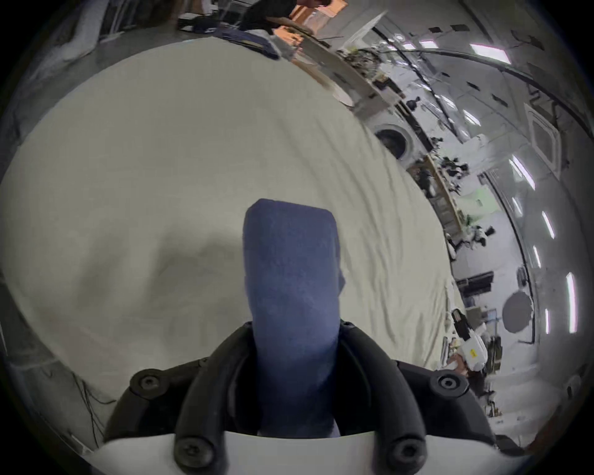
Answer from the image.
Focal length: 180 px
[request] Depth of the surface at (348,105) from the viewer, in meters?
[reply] Roughly 1.272 meters
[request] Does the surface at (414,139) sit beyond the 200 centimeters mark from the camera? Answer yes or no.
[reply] No
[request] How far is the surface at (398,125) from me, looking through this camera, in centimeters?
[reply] Roughly 112.2 centimeters
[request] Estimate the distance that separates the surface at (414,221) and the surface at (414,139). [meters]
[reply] Roughly 1.065 meters
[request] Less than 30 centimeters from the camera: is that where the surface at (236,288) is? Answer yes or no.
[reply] Yes
